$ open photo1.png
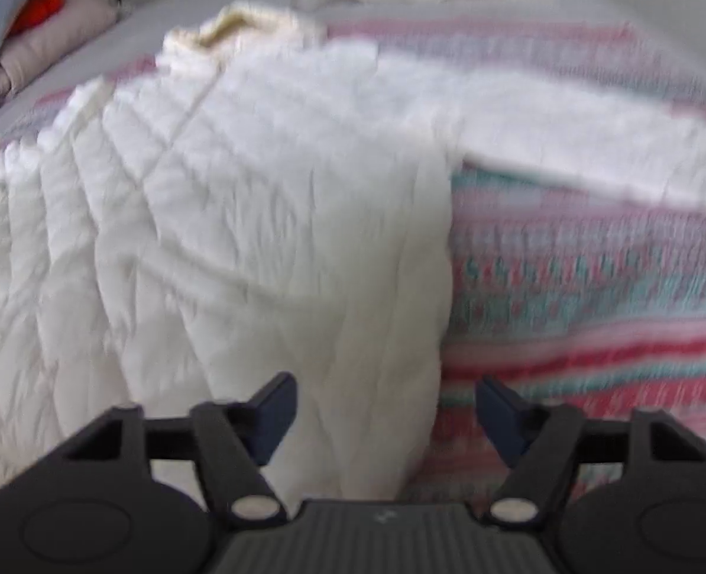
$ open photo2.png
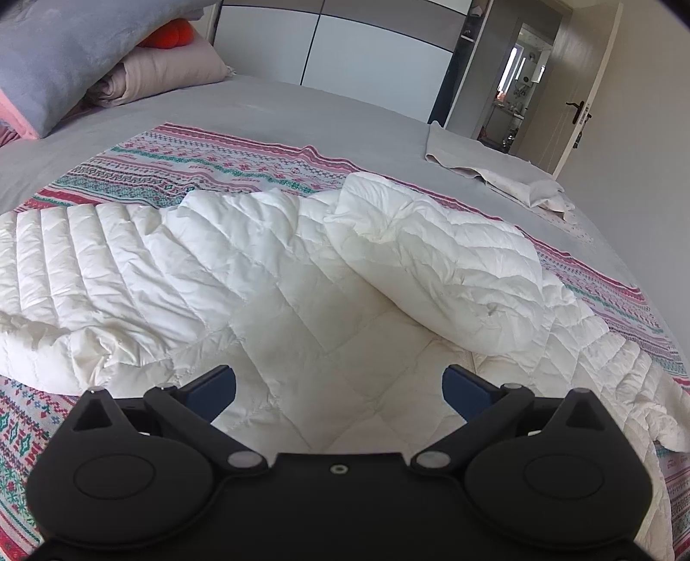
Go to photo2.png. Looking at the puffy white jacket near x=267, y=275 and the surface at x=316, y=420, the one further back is the puffy white jacket near x=267, y=275.
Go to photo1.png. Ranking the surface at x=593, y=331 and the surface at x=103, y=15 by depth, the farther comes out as the surface at x=103, y=15.
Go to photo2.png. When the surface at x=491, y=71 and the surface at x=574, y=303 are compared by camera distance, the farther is the surface at x=491, y=71.
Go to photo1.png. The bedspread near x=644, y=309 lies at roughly 0.205 metres from the camera.
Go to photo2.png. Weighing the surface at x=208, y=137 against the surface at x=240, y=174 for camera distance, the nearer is the surface at x=240, y=174.
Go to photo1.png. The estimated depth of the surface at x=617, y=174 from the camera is 0.278 metres.
